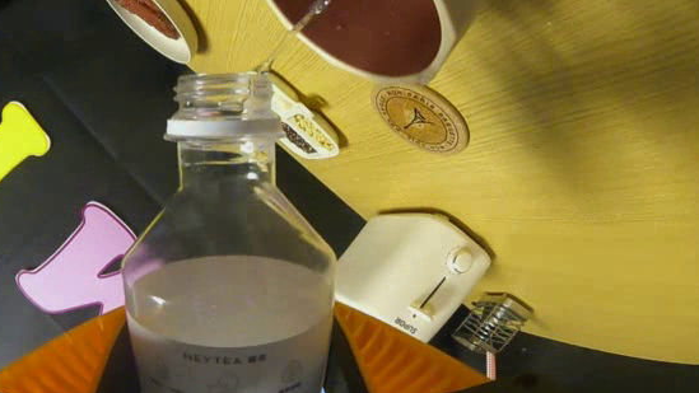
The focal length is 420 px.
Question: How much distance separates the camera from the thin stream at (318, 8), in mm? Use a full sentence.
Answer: The thin stream at (318, 8) appears at a camera distance of 158 mm.

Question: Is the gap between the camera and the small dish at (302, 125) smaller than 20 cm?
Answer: Nope

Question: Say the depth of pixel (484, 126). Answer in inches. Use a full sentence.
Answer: The camera is separated from pixel (484, 126) by 12.8 in.

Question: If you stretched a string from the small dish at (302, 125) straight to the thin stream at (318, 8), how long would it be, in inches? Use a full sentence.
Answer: The distance of the small dish at (302, 125) from the thin stream at (318, 8) is about 13.6 in.

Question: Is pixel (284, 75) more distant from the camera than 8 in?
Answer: Yep

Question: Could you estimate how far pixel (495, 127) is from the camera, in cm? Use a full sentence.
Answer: The camera sees pixel (495, 127) at a depth of 31.8 cm.

